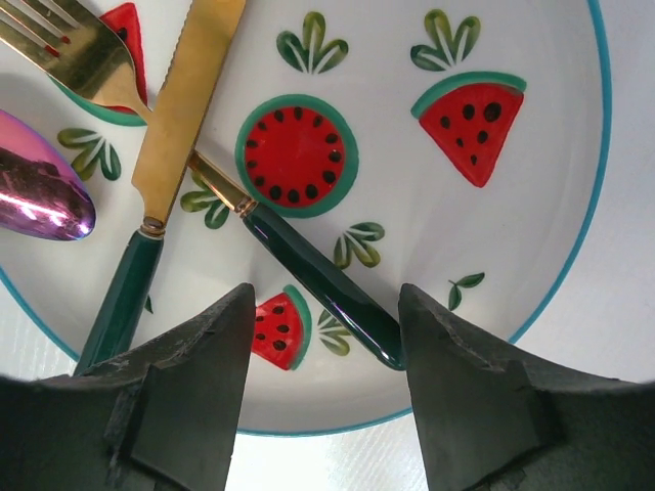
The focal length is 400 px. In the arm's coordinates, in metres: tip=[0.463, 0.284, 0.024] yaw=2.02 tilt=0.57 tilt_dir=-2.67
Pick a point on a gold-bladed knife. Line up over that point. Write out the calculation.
Gold-bladed knife: pixel (182, 101)
Spot straight below the gripper: (325, 290)
Offset right in the image ≈ -0.043 m
Offset up in the image ≈ 0.066 m
Image right, in the arm's axes = (cos(yaw), sin(yaw)) = (cos(2.02), sin(2.02)) = (-0.434, 0.901)
Image up, in the arm's axes = (-sin(yaw), cos(yaw)) = (-0.901, -0.434)
Move = offset right * image right + offset up * image up = -0.043 * (-0.434, 0.901) + 0.066 * (-0.901, -0.434) = (-0.041, -0.067) m
Target = tip + move = (0.463, 0.284) + (-0.041, -0.067) = (0.422, 0.217) m
Length of the move = sqrt((-0.041)^2 + (-0.067)^2) = 0.079 m
Lined up before moving (within 0.02 m)? 0.079 >= 0.02, so no
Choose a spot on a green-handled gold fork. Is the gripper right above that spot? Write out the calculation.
Green-handled gold fork: pixel (78, 50)
Spot straight below the gripper: (325, 290)
Offset right in the image ≈ -0.075 m
Offset up in the image ≈ 0.080 m
Image right, in the arm's axes = (cos(yaw), sin(yaw)) = (cos(2.02), sin(2.02)) = (-0.434, 0.901)
Image up, in the arm's axes = (-sin(yaw), cos(yaw)) = (-0.901, -0.434)
Move = offset right * image right + offset up * image up = -0.075 * (-0.434, 0.901) + 0.080 * (-0.901, -0.434) = (-0.040, -0.102) m
Target = tip + move = (0.463, 0.284) + (-0.040, -0.102) = (0.423, 0.182) m
Length of the move = sqrt((-0.040)^2 + (-0.102)^2) = 0.110 m
Lined up (within 0.02 m)? 0.110 >= 0.02, so no
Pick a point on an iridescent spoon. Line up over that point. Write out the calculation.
Iridescent spoon: pixel (46, 204)
Spot straight below the gripper: (325, 290)
Offset right in the image ≈ -0.089 m
Offset up in the image ≈ 0.035 m
Image right, in the arm's axes = (cos(yaw), sin(yaw)) = (cos(2.02), sin(2.02)) = (-0.434, 0.901)
Image up, in the arm's axes = (-sin(yaw), cos(yaw)) = (-0.901, -0.434)
Move = offset right * image right + offset up * image up = -0.089 * (-0.434, 0.901) + 0.035 * (-0.901, -0.434) = (0.007, -0.095) m
Target = tip + move = (0.463, 0.284) + (0.007, -0.095) = (0.470, 0.189) m
Length of the move = sqrt(0.007^2 + (-0.095)^2) = 0.095 m
Lined up before moving (within 0.02 m)? 0.095 >= 0.02, so no
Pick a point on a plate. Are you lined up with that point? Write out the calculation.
Plate: pixel (428, 137)
Spot straight below the gripper: (325, 290)
Offset right in the image ≈ 0.034 m
Offset up in the image ≈ 0.056 m
Image right, in the arm's axes = (cos(yaw), sin(yaw)) = (cos(2.02), sin(2.02)) = (-0.434, 0.901)
Image up, in the arm's axes = (-sin(yaw), cos(yaw)) = (-0.901, -0.434)
Move = offset right * image right + offset up * image up = 0.034 * (-0.434, 0.901) + 0.056 * (-0.901, -0.434) = (-0.065, 0.006) m
Target = tip + move = (0.463, 0.284) + (-0.065, 0.006) = (0.398, 0.290) m
Length of the move = sqrt((-0.065)^2 + 0.006^2) = 0.065 m
Lined up (within 0.02 m)? 0.065 >= 0.02, so no
